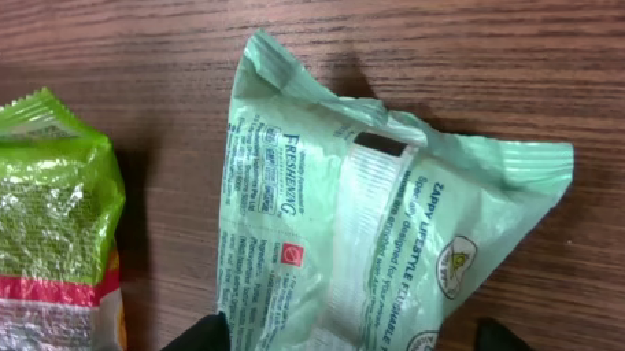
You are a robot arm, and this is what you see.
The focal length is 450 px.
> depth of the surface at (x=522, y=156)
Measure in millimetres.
90 millimetres
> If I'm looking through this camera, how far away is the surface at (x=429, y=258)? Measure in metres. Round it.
0.08 metres
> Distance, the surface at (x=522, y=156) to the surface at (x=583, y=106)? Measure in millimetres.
25 millimetres
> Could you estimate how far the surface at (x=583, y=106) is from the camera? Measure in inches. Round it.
4 inches
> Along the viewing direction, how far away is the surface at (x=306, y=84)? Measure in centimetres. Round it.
11 centimetres
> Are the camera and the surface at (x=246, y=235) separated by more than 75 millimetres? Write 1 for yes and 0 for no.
1
